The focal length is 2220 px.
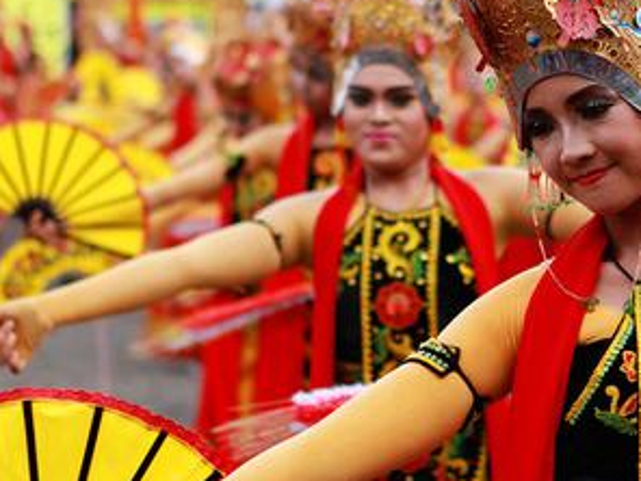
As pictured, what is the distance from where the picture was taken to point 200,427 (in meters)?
8.64

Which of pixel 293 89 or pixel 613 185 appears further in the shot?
pixel 293 89

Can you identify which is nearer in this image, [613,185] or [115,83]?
[613,185]

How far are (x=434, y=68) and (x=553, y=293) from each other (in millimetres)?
2421

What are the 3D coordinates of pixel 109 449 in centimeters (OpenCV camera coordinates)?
(-30, 29, 314)

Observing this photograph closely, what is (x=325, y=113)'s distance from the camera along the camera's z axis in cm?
751

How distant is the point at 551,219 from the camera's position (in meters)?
4.96

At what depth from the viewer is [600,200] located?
3.28 metres

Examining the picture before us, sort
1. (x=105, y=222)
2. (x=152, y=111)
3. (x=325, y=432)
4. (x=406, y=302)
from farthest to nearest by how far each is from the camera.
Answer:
(x=152, y=111) → (x=105, y=222) → (x=406, y=302) → (x=325, y=432)

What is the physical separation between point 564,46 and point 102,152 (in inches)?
151

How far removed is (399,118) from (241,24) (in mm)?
10807

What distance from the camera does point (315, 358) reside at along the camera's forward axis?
17.5ft

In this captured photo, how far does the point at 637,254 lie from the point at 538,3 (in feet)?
1.38

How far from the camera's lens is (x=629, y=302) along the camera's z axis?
3352 millimetres

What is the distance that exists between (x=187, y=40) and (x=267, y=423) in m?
15.3

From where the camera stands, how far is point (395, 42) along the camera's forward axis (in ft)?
18.6

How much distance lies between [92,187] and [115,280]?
2.28 meters

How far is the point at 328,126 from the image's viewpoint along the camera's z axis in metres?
7.56

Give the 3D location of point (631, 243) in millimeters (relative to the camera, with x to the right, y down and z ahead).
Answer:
(478, 5, 3403)

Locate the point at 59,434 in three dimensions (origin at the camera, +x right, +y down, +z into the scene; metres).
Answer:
(-0.37, 0.27, 3.14)

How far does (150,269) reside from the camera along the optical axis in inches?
183

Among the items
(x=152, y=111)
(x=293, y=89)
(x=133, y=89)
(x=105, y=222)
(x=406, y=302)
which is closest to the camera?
(x=406, y=302)
